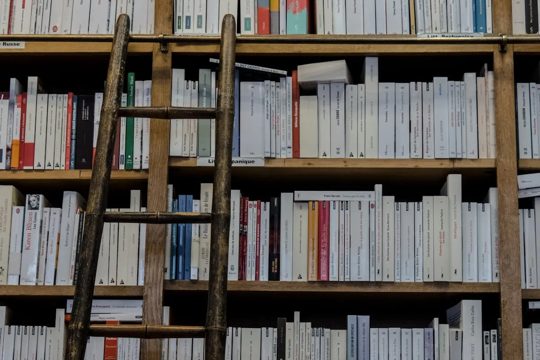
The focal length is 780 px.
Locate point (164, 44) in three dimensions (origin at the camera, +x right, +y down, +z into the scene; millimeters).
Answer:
(-312, -400, 2295)

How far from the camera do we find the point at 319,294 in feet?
7.31

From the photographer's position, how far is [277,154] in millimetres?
2264

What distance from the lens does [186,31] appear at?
235cm

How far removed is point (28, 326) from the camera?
86.0 inches

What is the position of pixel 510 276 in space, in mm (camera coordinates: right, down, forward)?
(663, 267, 2135)

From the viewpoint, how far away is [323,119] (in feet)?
7.50

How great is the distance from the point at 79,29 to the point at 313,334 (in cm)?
115

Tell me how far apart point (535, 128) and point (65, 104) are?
4.55 ft

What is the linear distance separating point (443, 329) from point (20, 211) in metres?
1.25

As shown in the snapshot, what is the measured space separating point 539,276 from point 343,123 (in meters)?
0.70

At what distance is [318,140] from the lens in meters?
2.28

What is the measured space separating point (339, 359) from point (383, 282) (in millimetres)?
247

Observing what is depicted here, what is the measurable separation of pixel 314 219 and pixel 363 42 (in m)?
0.53

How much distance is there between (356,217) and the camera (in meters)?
2.22

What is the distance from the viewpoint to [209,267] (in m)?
1.94

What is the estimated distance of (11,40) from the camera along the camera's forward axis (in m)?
2.30

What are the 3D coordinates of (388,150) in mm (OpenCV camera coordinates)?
(345, -87, 2256)
